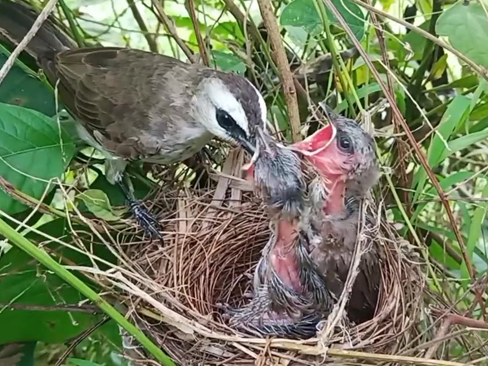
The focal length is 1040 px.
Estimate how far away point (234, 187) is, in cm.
52.1
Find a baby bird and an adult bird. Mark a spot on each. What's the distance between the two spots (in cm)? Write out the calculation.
Baby bird: pixel (342, 208), depth ~ 50.4 cm
Adult bird: pixel (133, 98), depth ~ 53.8 cm
Difference across the image ~ 12.0 cm
Depth difference = 53.8 - 50.4 = 3.4 cm
Distance = sqrt(difference across the image**2 + depth difference**2) = sqrt(12.0**2 + 3.4**2) = 12.5 cm
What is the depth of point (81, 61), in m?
0.54
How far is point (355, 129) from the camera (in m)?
0.47
